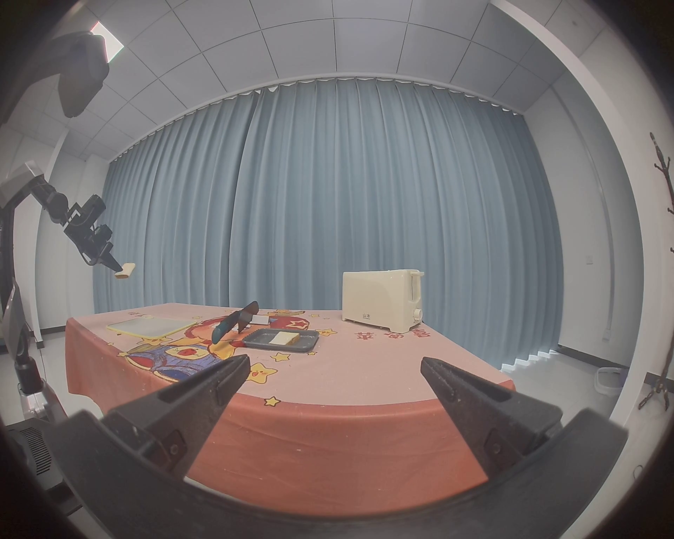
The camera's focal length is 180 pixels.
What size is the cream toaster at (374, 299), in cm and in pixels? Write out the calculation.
Actual span ≈ 23.5 cm
Edge pixels: (342, 299), (421, 301)
Span in pixels = sqrt((421 - 342)^2 + (301 - 299)^2) = 79 px
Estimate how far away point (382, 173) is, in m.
1.27
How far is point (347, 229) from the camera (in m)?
1.27
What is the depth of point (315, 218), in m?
1.28
